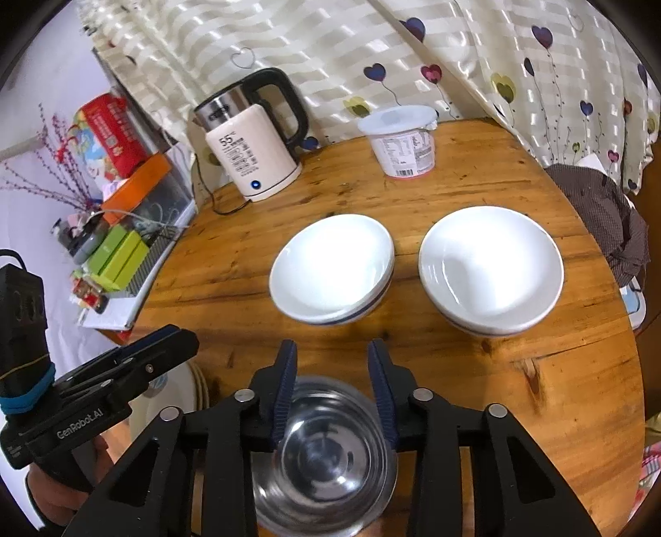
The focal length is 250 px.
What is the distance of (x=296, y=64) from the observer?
39.5cm

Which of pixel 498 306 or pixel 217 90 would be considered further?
pixel 217 90

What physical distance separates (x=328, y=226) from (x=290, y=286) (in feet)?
0.224

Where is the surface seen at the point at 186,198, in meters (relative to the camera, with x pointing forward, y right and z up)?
(0.727, -0.484, 0.275)

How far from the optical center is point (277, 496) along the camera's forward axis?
144 mm

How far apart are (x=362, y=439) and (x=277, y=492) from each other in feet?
0.280

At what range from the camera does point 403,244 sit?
27.4 cm

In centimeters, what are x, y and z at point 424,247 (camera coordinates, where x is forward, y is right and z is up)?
(18.2, 7.1, 2.5)

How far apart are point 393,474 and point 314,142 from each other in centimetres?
62.2

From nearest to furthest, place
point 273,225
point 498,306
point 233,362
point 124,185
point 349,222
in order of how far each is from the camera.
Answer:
point 498,306
point 349,222
point 233,362
point 273,225
point 124,185

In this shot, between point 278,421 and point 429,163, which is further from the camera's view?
point 429,163

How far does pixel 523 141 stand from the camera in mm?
354

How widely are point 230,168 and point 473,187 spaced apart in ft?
1.409

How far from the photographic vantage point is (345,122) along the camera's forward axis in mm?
495

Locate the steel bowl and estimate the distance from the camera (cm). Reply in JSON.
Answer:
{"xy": [326, 450], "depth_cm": 17.2}

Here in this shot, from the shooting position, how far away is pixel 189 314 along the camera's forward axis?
355 mm

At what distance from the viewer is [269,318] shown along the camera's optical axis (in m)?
0.284

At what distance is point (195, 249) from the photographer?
18.92 inches

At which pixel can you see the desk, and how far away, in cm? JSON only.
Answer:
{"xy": [516, 372], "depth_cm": 15.0}
